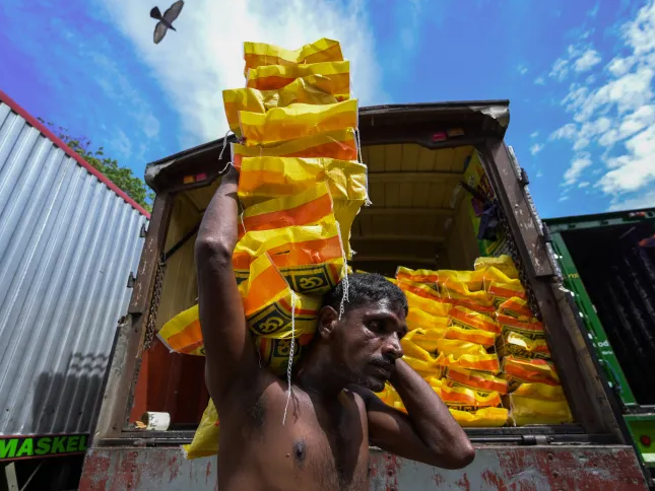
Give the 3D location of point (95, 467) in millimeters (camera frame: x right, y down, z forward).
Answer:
(-1531, 1468, 2586)

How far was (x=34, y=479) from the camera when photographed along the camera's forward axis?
398 centimetres

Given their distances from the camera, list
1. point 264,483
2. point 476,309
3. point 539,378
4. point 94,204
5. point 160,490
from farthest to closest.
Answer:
point 94,204, point 476,309, point 539,378, point 160,490, point 264,483

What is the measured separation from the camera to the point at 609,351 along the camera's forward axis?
3.48 m

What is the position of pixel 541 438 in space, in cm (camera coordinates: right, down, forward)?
(129, 117, 230)

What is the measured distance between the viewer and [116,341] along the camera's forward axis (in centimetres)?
324

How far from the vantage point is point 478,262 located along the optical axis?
3719 millimetres

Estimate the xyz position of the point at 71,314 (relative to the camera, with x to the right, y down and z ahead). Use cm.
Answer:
(-312, 84, 474)

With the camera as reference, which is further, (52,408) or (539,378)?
(52,408)

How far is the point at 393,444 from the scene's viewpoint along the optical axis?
5.32 ft

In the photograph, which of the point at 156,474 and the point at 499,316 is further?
the point at 499,316

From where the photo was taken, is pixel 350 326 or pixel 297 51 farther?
pixel 297 51

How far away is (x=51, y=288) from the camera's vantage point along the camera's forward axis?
4462mm

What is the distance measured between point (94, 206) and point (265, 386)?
5.30 meters

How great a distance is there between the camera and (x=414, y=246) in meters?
6.35

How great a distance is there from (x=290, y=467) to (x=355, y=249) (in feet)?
17.7

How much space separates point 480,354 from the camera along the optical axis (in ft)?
10.4

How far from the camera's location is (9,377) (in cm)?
380

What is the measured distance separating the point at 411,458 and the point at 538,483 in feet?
3.58

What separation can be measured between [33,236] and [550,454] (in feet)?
17.2

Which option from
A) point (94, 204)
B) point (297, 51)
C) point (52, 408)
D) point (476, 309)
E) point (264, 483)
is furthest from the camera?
point (94, 204)

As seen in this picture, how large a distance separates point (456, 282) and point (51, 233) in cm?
465

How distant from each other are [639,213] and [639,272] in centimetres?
69
